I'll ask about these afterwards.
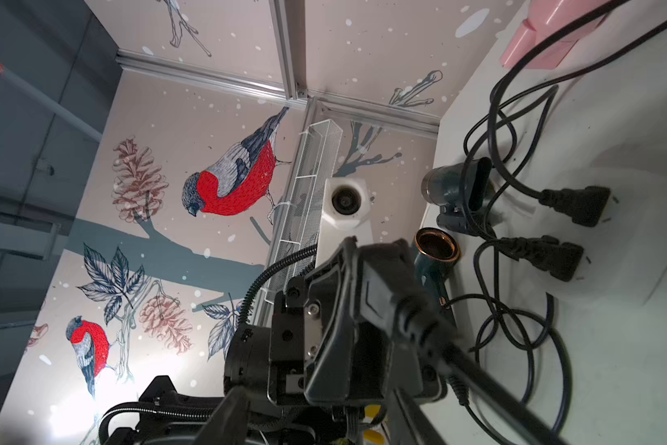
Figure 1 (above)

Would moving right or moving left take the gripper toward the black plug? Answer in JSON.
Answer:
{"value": "right"}
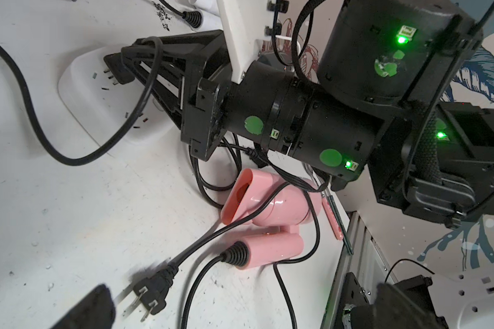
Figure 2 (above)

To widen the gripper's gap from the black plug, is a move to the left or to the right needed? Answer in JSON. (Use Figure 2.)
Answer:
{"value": "right"}
